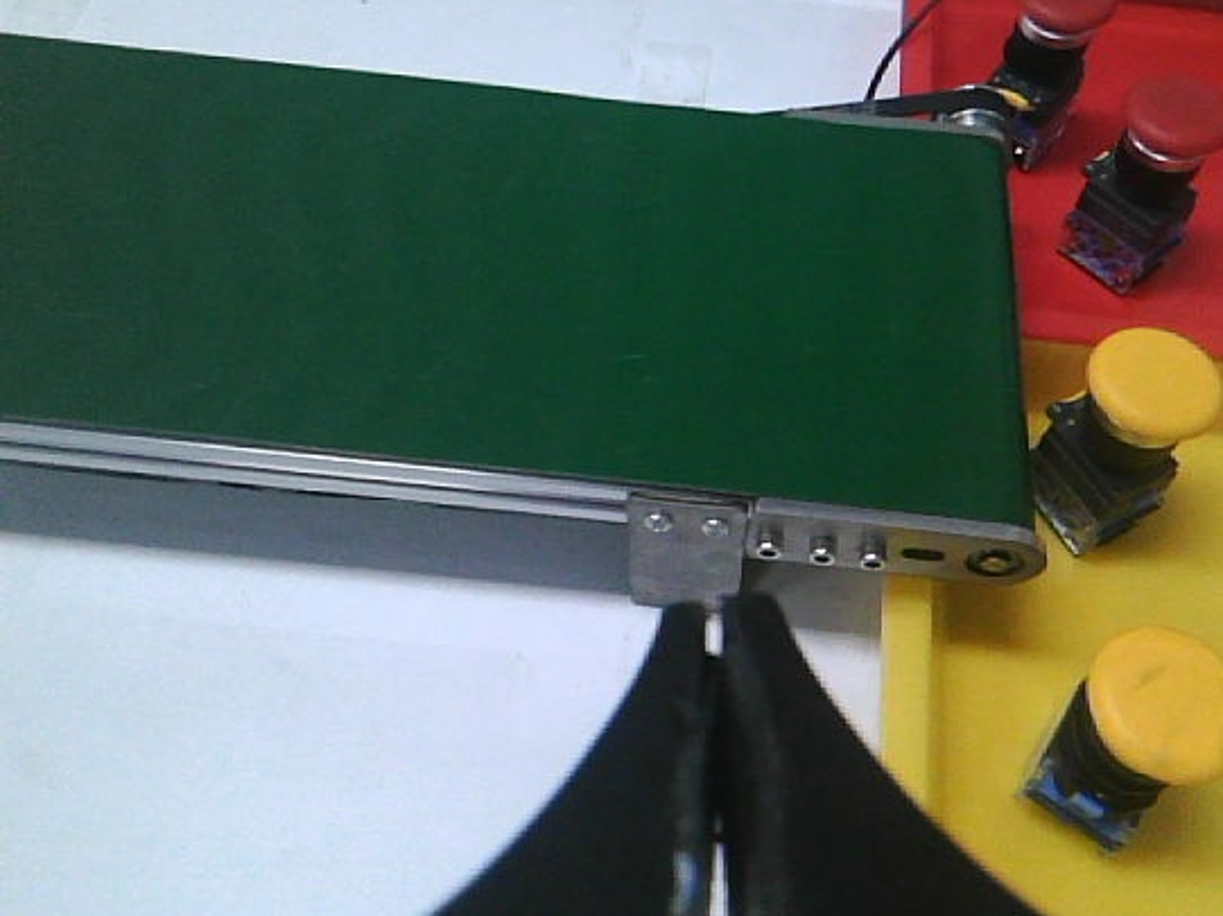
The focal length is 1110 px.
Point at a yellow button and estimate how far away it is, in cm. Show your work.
Position in the image: (1167, 702)
Edges: (1136, 769), (1199, 643)
Apparent size = √((1199 - 1136)² + (769 - 643)²) = 141 px
True size ≈ 3.5 cm
Depth = focal length × true size / apparent size = 1110 × 3.5 / 141 = 27.6 cm
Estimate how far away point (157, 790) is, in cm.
31.6
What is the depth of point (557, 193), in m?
0.36
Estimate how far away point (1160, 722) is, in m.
0.26
